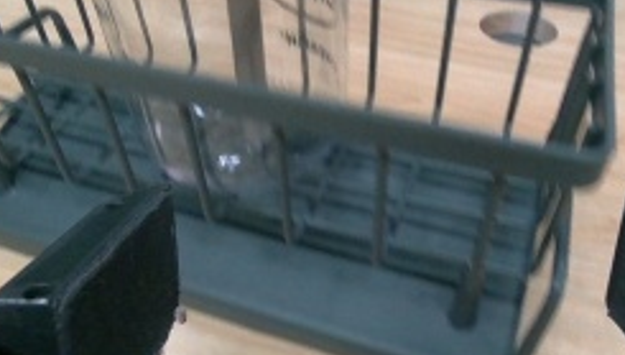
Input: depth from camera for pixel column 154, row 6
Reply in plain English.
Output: 0.144 meters.
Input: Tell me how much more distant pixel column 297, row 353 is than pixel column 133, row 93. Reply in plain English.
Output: 0.041 meters more distance.
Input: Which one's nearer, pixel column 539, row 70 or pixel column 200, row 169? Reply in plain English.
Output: Pixel column 200, row 169 is closest.
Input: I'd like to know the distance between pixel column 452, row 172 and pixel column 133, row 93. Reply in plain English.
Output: They're about 0.116 meters apart.
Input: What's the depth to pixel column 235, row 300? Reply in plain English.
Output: Pixel column 235, row 300 sits about 0.194 meters away.
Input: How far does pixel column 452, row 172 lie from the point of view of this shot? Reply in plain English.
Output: Around 0.206 meters.
